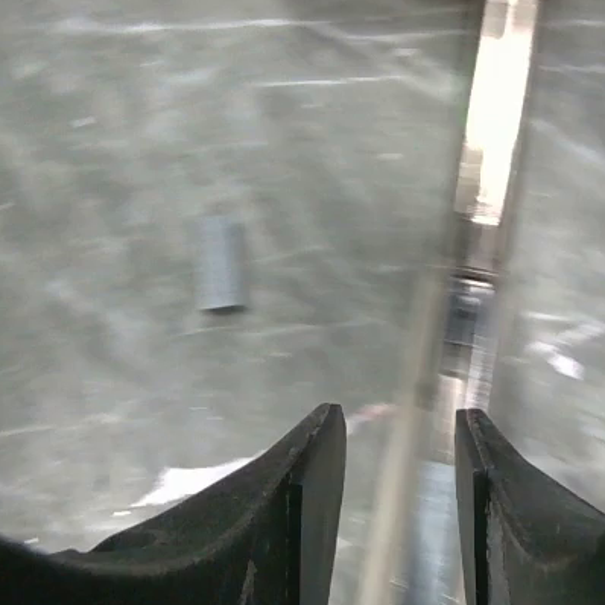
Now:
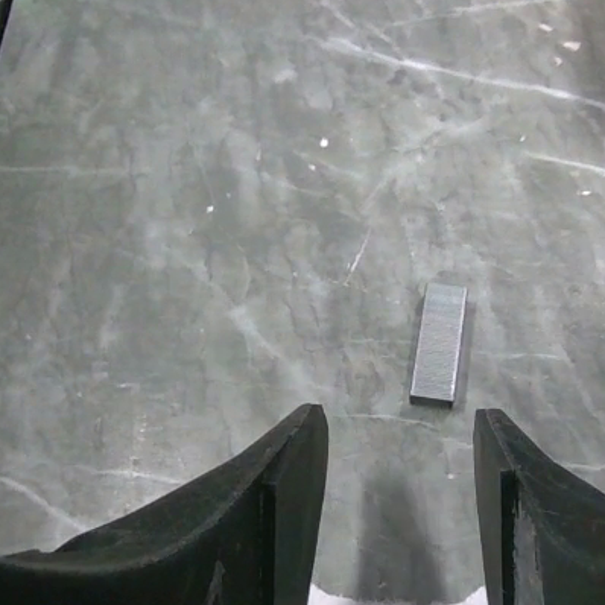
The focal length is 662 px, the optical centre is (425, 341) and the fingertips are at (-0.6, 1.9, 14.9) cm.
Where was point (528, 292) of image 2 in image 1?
[284, 202]
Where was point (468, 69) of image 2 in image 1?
[187, 20]
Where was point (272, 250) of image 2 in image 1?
[67, 226]
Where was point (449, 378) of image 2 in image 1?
[232, 287]
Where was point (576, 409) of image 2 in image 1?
[341, 283]
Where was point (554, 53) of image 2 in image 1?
out of view
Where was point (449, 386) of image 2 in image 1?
[234, 294]
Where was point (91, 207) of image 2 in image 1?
out of view
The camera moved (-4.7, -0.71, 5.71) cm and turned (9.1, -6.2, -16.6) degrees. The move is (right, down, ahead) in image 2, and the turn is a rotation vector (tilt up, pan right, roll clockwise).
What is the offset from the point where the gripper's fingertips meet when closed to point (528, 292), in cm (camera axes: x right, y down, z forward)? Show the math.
Same point in image 1: (284, 202)
Lens distortion: small
Corrected for the turn = (284, 202) rotated by (-9.1, 6.2, 16.6) degrees = (388, 286)
Parallax in x = 388 − 528 = -140 px
Pixels from centre = 388 − 425 = -37 px
Depth = (focal length × move right − pixels from centre × move ahead) ÷ parallax = (662 × (-4.7) − (-37) × 5.71) ÷ (-140) = (-3111.4 − (-211.27)) ÷ (-140) = -2900.13 ÷ (-140) = 20.7 cm
Right of the camera = (x − centre x) × depth ÷ focal length = (528 − 425) × 20.7 ÷ 662 = 3.2 cm
Down from the camera = (y − centre y) × depth ÷ focal length = (292 − 341) × 20.7 ÷ 662 = -1.5 cm
Offset = (right, down, depth) − fingertips = (3.2, -1.5, 20.7) − (-0.6, 1.9, 14.9) = (3.8, -3.4, 5.8) cm
Between the fingers? no
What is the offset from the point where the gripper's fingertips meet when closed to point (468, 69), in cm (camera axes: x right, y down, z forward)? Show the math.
Same point in image 1: (187, 20)
Lens distortion: small
Corrected for the turn = (187, 20) rotated by (-9.1, 6.2, 16.6) degrees = (354, 108)
Parallax in x = 354 − 468 = -114 px
Pixels from centre = 354 − 425 = -71 px
Depth = (focal length × move right − pixels from centre × move ahead) ÷ parallax = (662 × (-4.7) − (-71) × 5.71) ÷ (-114) = (-3111.4 − (-405.41)) ÷ (-114) = -2705.99 ÷ (-114) = 23.7 cm
Right of the camera = (x − centre x) × depth ÷ focal length = (468 − 425) × 23.7 ÷ 662 = 1.5 cm
Down from the camera = (y − centre y) × depth ÷ focal length = (69 − 341) × 23.7 ÷ 662 = -9.7 cm
Offset = (right, down, depth) − fingertips = (1.5, -9.7, 23.7) − (-0.6, 1.9, 14.9) = (2.1, -11.6, 8.8) cm
Between the fingers? no
